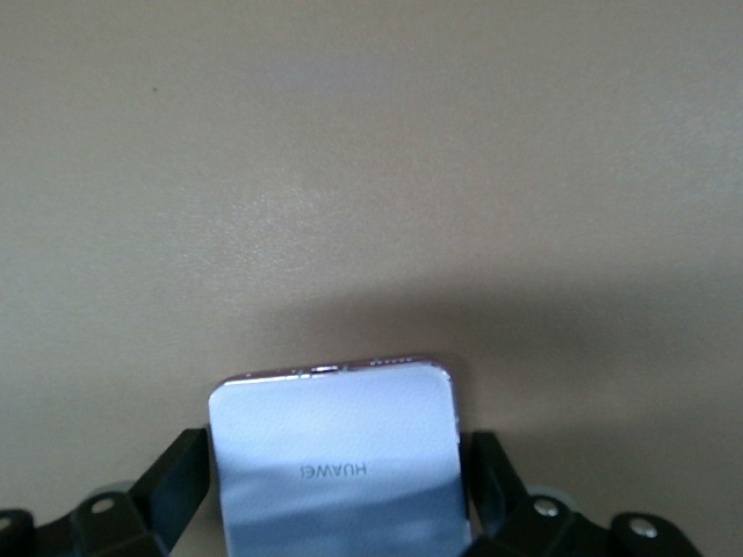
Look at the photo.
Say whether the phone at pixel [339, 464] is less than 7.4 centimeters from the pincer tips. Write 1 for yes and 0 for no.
1
